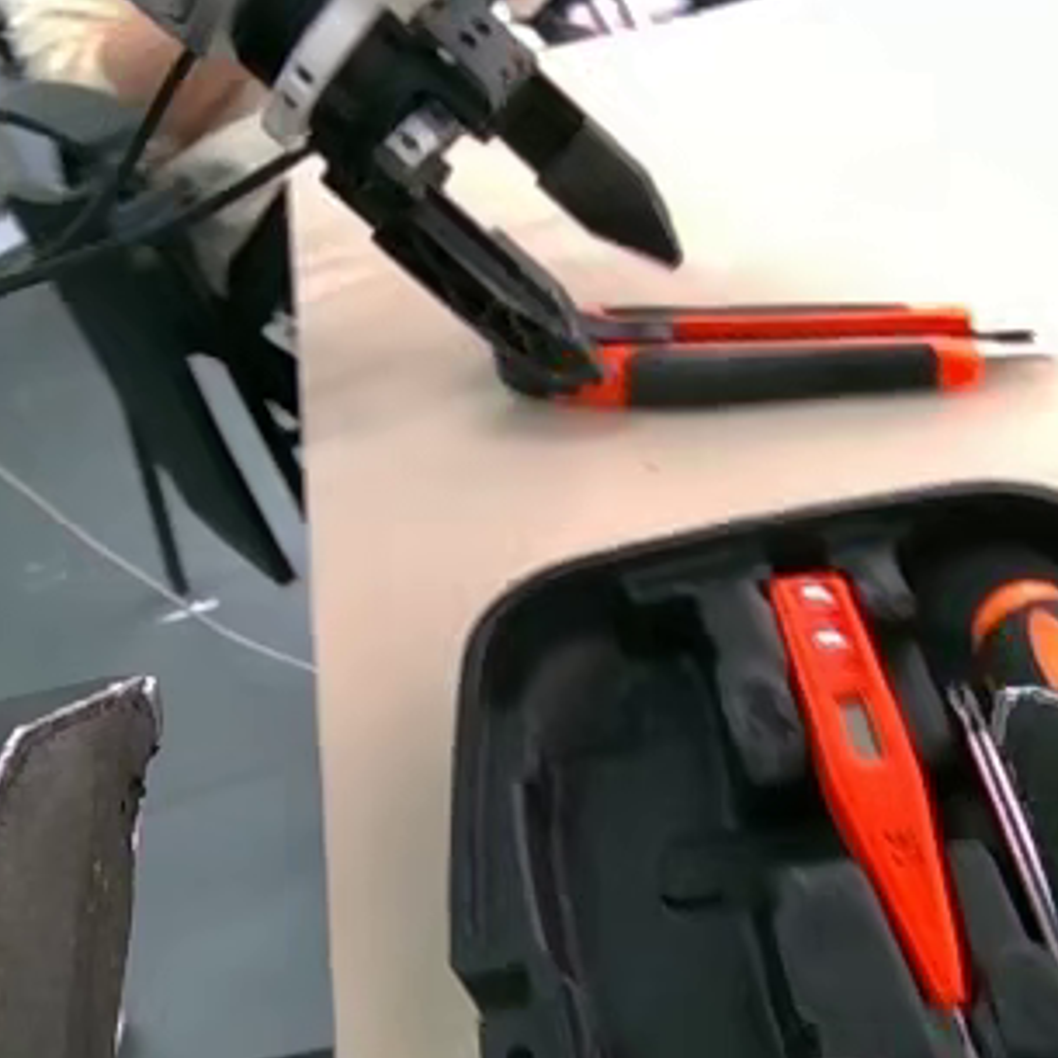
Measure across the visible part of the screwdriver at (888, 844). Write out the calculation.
Actual size ≈ 1.5 cm
Endpoints: (855, 856), (937, 829)
Apparent size = √((937 − 855)² + (856 − 829)²) = 86 px
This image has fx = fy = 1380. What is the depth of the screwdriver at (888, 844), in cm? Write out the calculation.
Depth = focal length × actual size / apparent size = 1380 × 1.5 / 86 = 24.1 cm
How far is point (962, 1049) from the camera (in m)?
0.212
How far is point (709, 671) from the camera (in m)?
0.290
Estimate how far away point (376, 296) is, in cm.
47.5
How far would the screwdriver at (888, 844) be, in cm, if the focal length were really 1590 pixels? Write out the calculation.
Depth = focal length × actual size / apparent size = 1590 × 1.5 / 86 = 27.7 cm
